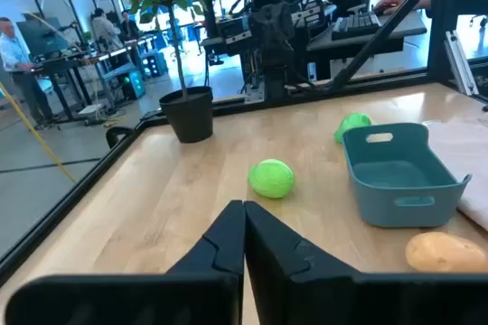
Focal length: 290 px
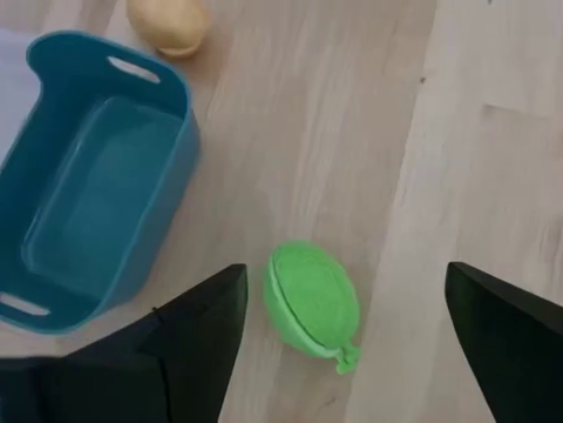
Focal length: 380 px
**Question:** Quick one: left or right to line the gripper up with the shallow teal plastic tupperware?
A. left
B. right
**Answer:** A.

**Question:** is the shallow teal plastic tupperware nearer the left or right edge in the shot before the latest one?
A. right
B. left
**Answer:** A.

